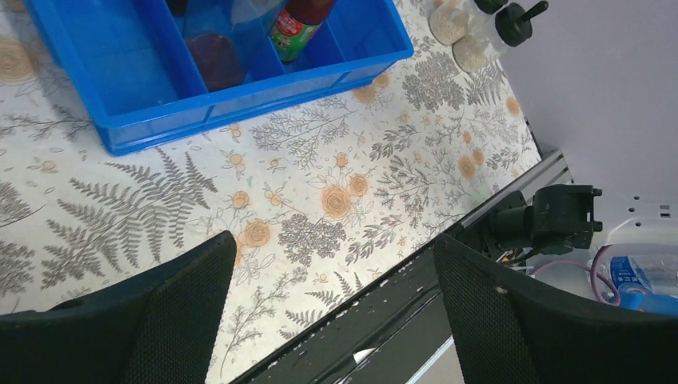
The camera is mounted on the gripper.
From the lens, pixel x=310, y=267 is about 0.39 meters away.
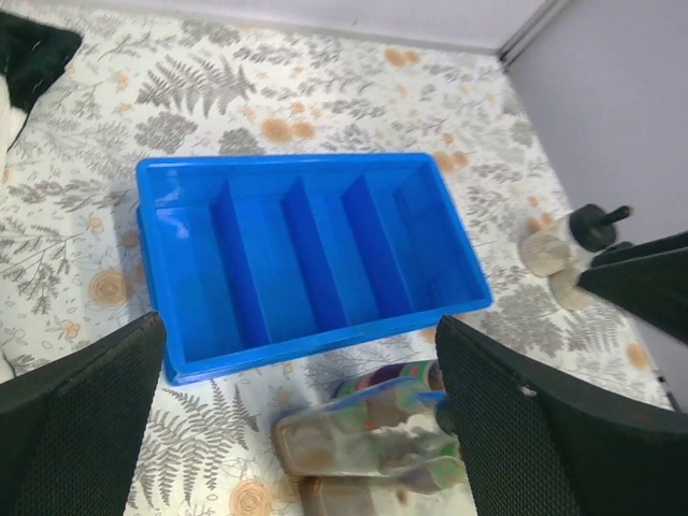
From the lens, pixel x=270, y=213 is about 0.53 meters away.
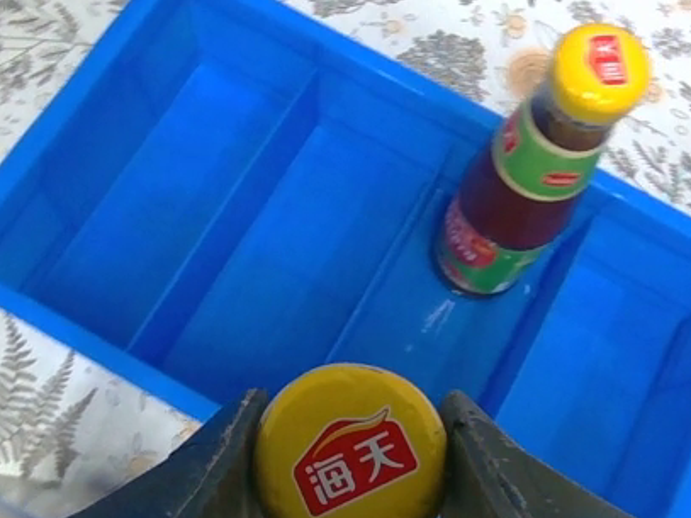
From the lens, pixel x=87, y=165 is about 0.39 meters away.
